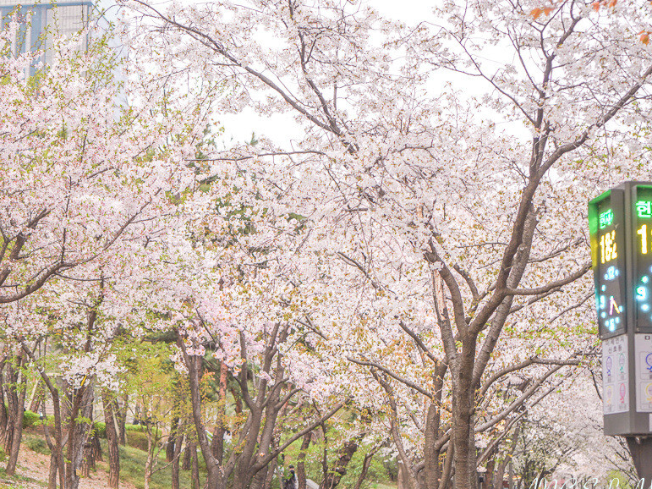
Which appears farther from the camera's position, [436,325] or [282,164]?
[436,325]

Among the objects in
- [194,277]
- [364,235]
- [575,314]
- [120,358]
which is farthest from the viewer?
[120,358]

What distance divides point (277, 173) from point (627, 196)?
6889 millimetres

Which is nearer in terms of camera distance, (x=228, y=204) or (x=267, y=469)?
(x=228, y=204)

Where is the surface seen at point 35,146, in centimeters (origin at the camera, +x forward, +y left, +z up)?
(1187, 418, 141)

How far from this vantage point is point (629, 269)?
558 cm

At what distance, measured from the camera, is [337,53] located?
9.56m

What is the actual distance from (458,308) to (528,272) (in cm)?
381

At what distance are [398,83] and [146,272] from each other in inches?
263

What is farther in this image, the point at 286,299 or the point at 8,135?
the point at 286,299

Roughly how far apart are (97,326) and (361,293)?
7381mm

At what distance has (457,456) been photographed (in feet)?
34.2

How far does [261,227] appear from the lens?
16227 millimetres

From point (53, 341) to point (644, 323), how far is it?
703 inches

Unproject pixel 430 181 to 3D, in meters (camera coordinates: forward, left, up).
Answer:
(9.70, -1.19, 0.72)

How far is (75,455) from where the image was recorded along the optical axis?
17.0 meters

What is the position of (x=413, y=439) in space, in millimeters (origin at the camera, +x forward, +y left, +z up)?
(20825, -2156, -4844)

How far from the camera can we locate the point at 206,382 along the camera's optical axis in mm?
25682

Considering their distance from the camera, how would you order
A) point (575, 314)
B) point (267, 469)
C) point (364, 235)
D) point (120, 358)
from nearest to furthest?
point (364, 235), point (575, 314), point (120, 358), point (267, 469)

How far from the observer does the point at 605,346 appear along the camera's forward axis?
5.86m

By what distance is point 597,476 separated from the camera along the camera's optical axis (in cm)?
5928

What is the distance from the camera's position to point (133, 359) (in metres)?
21.2

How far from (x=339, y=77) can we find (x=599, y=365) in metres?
6.15
